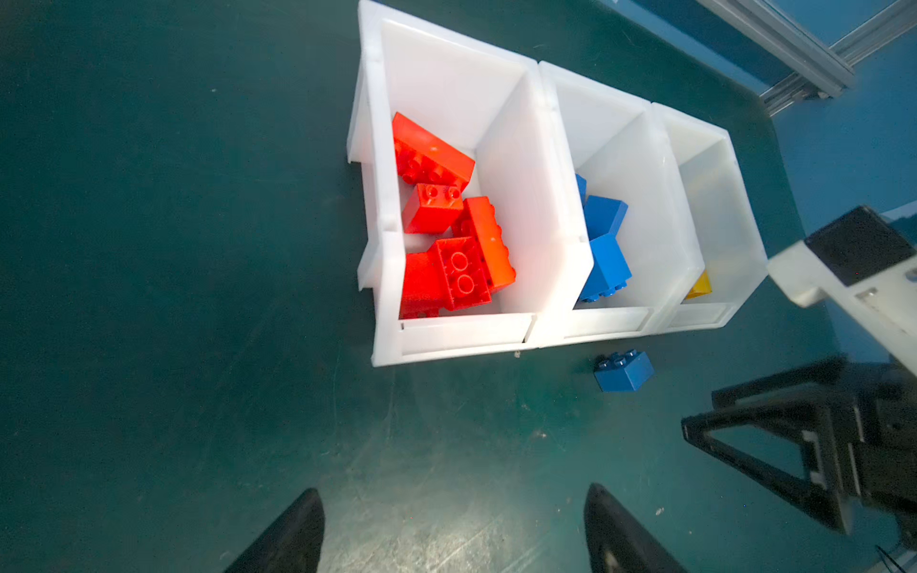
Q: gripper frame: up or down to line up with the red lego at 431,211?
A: Up.
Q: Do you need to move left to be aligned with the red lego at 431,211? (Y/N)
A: Y.
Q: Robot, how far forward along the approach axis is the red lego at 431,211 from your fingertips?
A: Around 163 mm.
